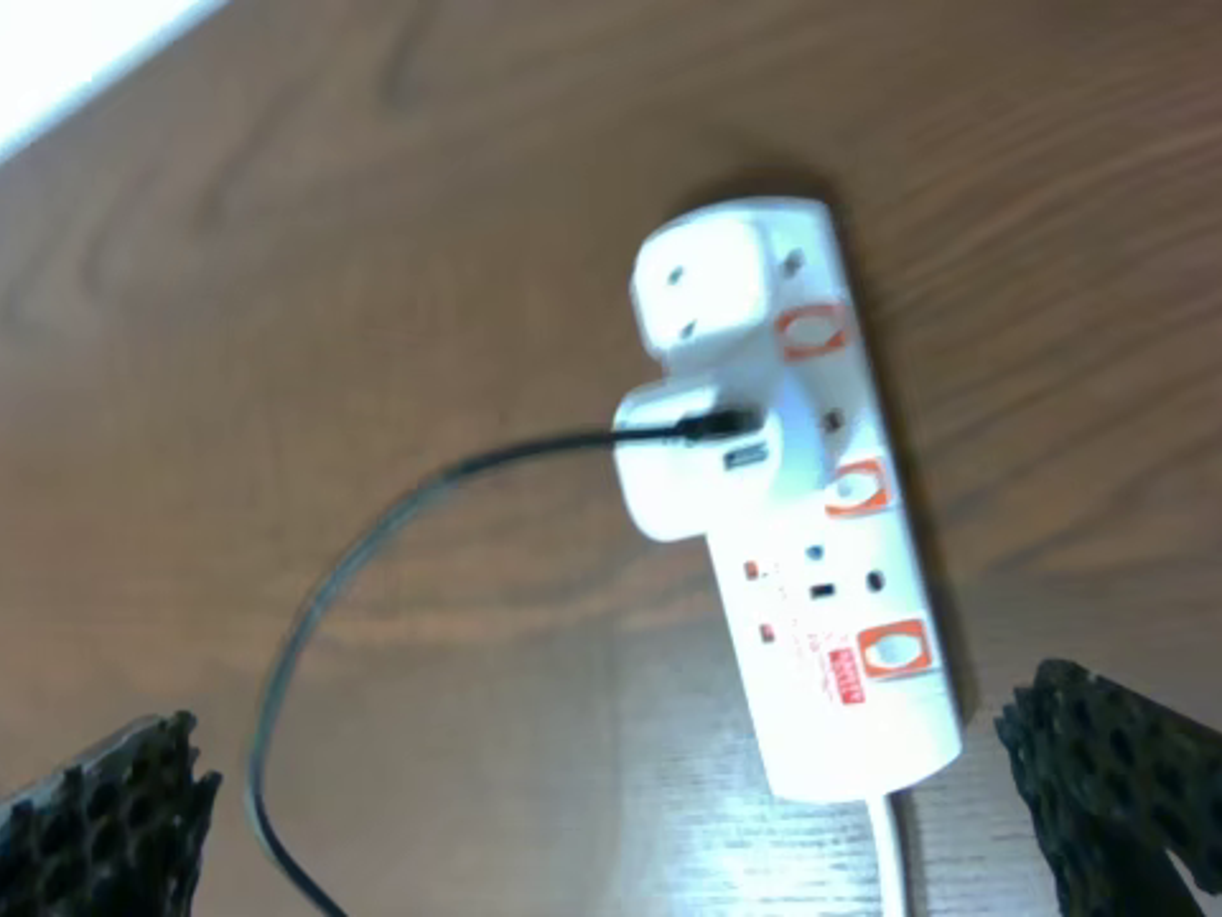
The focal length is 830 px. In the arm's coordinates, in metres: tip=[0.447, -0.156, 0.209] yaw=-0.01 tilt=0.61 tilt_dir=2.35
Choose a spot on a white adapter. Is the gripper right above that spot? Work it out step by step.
White adapter: at (787, 492)
Going straight down, the gripper lands at: (847, 555)
Error right in the image ~ -0.013 m
Error up in the image ~ 0.022 m
Image right, in the arm's axes = (cos(yaw), sin(yaw)) = (cos(-0.01), sin(-0.01)) = (1.000, -0.010)
Image up, in the arm's axes = (-sin(yaw), cos(yaw)) = (0.010, 1.000)
Move = error right * image right + error up * image up = -0.013 * (1.000, -0.010) + 0.022 * (0.010, 1.000) = (-0.013, 0.022) m
Target = tip + move = (0.447, -0.156) + (-0.013, 0.022) = (0.434, -0.134) m
Distance to move = sqrt((-0.013)**2 + 0.022**2) = 0.026 m
Lined up (within 0.02 m)? 0.026 >= 0.02, so no
